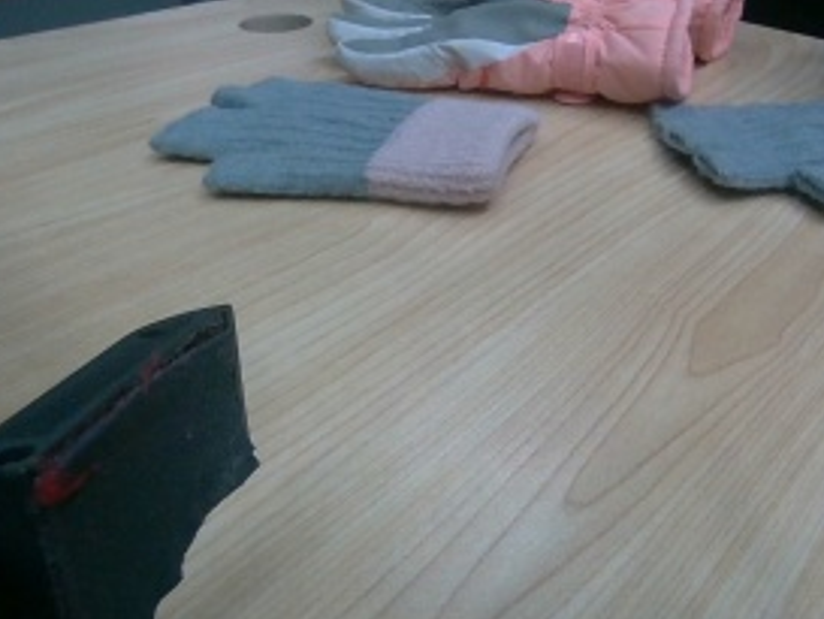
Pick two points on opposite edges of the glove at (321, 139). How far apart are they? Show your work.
Real span ≈ 15.8 cm
Edge pixels: (161, 131), (523, 150)
Apparent span = sqrt((523 - 161)^2 + (150 - 131)^2) = 362 px
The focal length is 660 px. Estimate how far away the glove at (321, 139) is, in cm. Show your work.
Distance = focal length * real span / apparent span = 660 * 15.8 / 362 = 28.8 cm
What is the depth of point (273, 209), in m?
0.253
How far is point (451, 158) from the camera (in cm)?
25.9
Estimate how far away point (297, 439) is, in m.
0.164
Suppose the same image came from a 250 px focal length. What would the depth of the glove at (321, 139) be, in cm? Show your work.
Distance = focal length * real span / apparent span = 250 * 15.8 / 362 = 10.9 cm
